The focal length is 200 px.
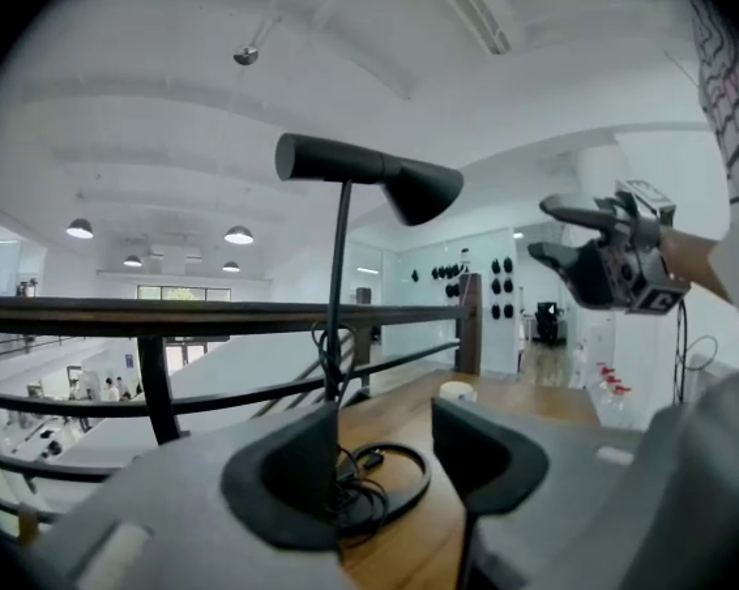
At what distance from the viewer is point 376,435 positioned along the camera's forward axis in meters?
0.429

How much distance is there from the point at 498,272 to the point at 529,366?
2.071m

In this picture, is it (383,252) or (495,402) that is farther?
(383,252)

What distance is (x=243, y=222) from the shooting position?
5.107 meters

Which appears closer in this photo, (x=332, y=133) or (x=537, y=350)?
(x=332, y=133)

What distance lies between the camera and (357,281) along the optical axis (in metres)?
5.219

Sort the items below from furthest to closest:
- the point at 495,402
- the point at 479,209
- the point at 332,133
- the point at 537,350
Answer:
the point at 537,350, the point at 479,209, the point at 332,133, the point at 495,402

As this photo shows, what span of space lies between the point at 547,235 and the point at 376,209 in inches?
206.25

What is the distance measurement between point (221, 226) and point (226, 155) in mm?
2767

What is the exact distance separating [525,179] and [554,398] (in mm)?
4066

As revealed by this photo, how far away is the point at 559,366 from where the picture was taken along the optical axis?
284.1 centimetres

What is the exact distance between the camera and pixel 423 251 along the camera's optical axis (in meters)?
4.508

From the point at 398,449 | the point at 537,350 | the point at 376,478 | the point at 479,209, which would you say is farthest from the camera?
the point at 537,350

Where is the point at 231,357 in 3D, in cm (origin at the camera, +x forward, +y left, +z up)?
(159.3, 129.0, -56.3)

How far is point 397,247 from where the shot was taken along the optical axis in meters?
5.099

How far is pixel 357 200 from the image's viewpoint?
2793mm

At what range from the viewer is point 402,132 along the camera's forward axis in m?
2.130

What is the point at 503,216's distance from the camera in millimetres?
3143

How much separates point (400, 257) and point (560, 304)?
5.195 meters

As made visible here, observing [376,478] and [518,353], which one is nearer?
[376,478]

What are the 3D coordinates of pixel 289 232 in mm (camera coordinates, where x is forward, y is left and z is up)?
(5598, 2399, 1863)

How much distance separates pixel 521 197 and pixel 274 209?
18.572 feet

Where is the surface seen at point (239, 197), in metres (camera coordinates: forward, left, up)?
(4.073, 3.132, 2.360)
